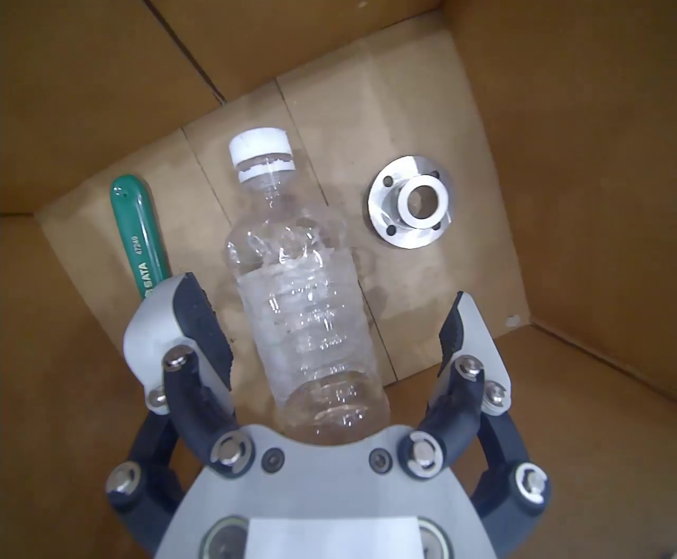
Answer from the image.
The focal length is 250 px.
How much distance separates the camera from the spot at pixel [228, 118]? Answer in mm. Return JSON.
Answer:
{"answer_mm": 150}
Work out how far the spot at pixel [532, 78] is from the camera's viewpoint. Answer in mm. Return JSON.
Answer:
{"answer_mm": 115}
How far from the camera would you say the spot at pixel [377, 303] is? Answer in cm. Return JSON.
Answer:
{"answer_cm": 18.5}
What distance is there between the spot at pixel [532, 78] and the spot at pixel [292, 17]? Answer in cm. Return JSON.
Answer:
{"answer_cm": 11.9}
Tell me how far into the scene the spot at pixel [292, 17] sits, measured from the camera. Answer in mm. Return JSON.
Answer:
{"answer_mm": 107}
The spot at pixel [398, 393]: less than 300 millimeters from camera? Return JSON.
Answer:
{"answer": true}
